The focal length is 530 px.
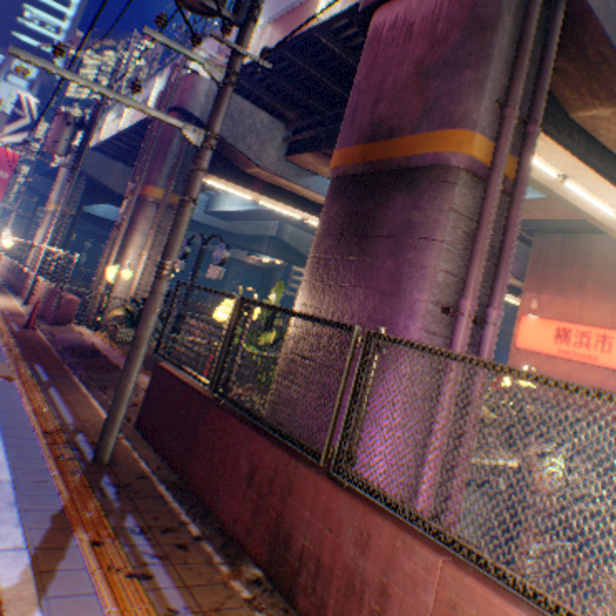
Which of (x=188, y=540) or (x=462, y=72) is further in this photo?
(x=462, y=72)

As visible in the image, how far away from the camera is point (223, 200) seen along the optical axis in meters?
39.0

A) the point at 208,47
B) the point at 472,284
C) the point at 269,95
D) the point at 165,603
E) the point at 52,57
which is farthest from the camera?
the point at 52,57

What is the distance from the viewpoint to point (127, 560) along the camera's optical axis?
486 centimetres

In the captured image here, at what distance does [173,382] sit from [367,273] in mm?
3077

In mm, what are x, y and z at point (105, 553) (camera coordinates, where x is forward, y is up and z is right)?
(4914, -1912, -1591)

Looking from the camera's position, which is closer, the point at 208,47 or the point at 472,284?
the point at 472,284

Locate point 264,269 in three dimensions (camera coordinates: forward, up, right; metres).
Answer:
(75.68, 5.96, -5.70)

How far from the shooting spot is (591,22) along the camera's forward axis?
6911 millimetres

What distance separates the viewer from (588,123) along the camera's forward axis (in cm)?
899

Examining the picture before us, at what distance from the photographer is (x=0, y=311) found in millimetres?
17708

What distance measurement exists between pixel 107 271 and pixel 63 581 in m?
15.3

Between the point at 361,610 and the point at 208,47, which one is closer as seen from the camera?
the point at 361,610

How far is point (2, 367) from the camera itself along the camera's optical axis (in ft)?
34.2

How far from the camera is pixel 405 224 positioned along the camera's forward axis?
277 inches

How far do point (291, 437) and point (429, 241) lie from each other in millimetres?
3038

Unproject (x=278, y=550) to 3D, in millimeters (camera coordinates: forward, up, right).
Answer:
(5009, -2005, -212)

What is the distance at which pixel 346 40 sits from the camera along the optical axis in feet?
44.3

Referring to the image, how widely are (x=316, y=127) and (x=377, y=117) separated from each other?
439 inches

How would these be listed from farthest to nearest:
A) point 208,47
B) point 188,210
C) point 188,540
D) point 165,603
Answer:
point 208,47
point 188,210
point 188,540
point 165,603

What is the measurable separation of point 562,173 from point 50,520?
392 inches

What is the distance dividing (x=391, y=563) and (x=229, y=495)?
2.39m

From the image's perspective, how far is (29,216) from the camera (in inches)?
2341
